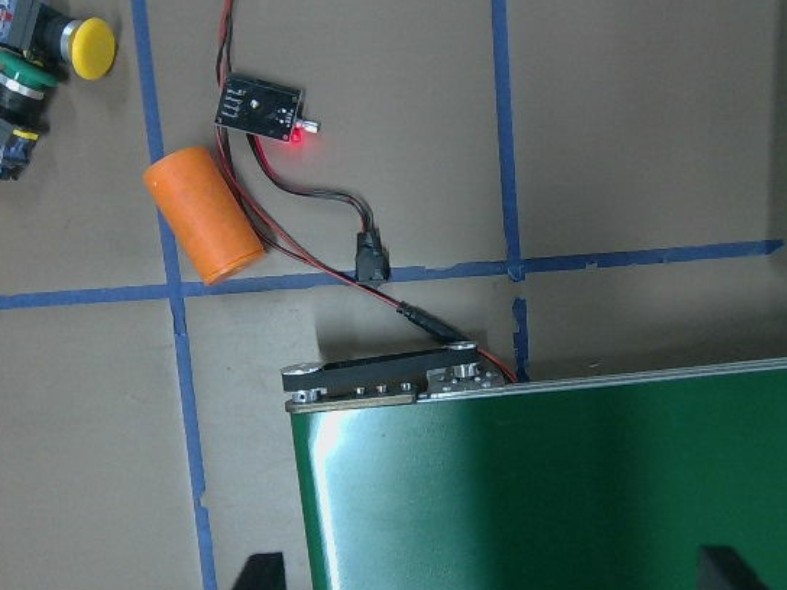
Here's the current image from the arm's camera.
Which border of the frame, left or right, lies furthest from the yellow-capped button near (93, 39)?
right
Suppose you tipped the photo onto its side so its top edge faced right. Which of the orange cylinder near (193, 197) or the yellow-capped button near (93, 39) would sit nearer the left edge?
the orange cylinder
